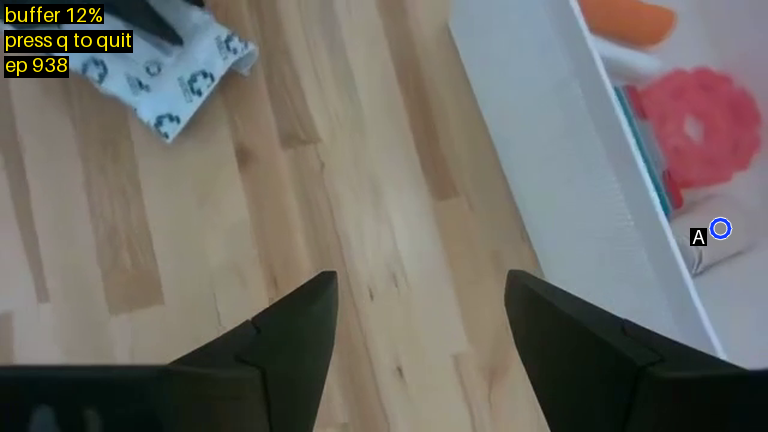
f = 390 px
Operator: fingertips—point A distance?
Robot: ~0.418 meters
